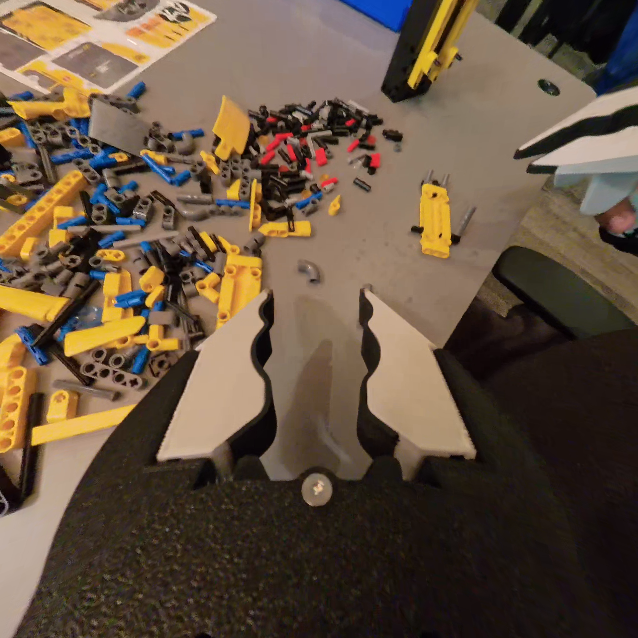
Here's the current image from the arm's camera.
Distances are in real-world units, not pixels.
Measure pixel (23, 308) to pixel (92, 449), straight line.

85 mm

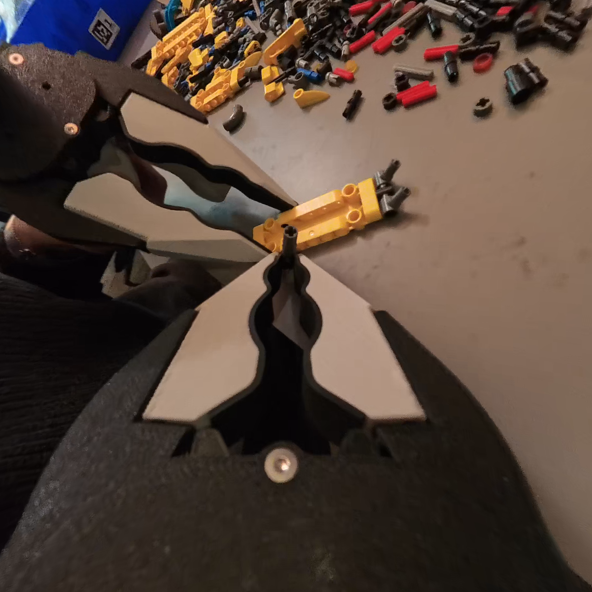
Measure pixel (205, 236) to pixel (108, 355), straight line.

100 mm

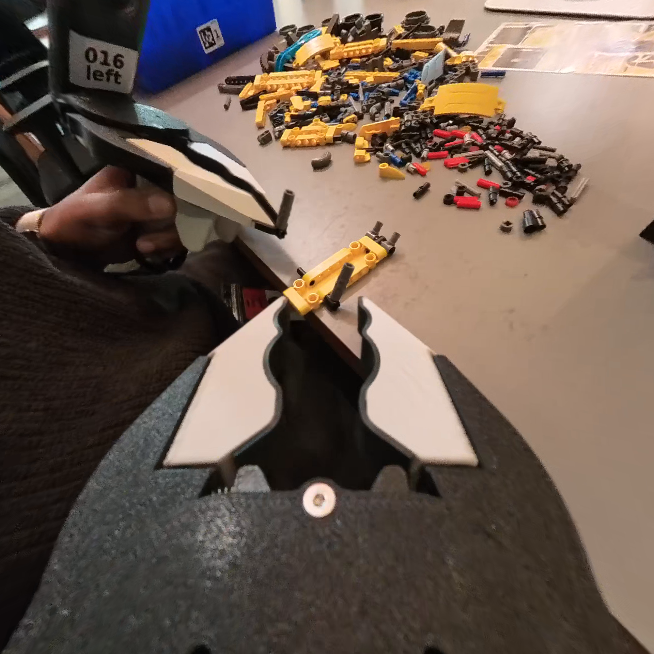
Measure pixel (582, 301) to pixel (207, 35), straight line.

634 mm

